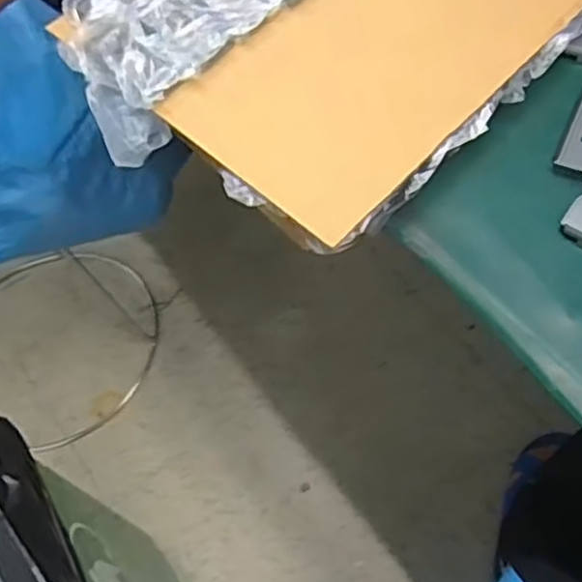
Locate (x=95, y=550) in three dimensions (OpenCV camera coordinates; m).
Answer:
(-0.192, 0.267, 0.773)

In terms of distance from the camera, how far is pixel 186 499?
3.707 feet

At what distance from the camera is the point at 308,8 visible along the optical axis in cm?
51.2

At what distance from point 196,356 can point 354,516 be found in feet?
1.293

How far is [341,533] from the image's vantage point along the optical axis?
106.0 cm

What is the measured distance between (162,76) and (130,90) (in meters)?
0.023

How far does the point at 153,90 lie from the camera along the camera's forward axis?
0.483 metres

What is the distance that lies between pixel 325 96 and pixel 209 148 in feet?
0.284

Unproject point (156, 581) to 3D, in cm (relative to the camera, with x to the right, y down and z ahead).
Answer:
(-17.6, 40.2, 102.5)

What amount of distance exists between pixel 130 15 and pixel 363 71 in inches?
6.57

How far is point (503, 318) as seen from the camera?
39.8 centimetres

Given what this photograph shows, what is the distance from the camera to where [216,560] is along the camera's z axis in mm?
1079

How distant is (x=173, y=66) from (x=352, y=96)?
121 mm

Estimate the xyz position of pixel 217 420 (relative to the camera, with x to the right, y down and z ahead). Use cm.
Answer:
(-11.0, 21.1, 119.7)

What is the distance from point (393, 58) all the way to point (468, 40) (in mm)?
53

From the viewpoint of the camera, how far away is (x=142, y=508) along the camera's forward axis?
1126mm

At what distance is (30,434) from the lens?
1207mm

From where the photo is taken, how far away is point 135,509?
44.33 inches

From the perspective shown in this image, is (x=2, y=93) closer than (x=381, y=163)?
No
